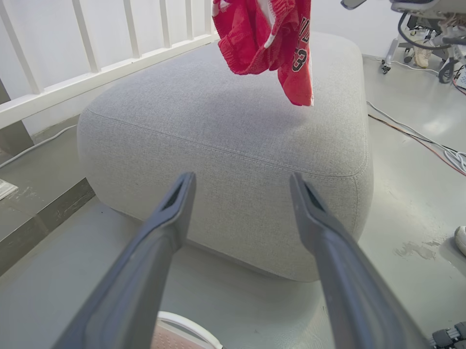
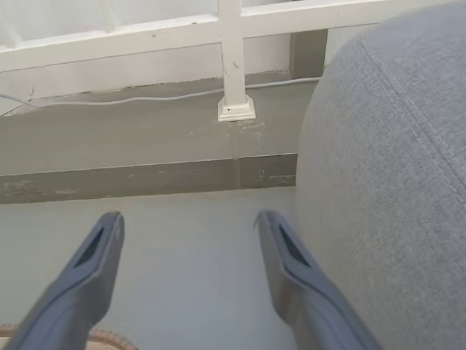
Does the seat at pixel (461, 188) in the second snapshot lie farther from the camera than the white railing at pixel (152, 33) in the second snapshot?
No.

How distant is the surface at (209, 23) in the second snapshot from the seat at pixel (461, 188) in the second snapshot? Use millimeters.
~488mm.

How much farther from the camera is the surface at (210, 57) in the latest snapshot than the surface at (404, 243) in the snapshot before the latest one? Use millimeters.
202mm.

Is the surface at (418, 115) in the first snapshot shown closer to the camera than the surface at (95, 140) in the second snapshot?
No.

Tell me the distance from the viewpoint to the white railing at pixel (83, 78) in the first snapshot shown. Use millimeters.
~669mm.

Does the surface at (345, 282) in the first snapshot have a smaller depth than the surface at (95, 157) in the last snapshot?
Yes.

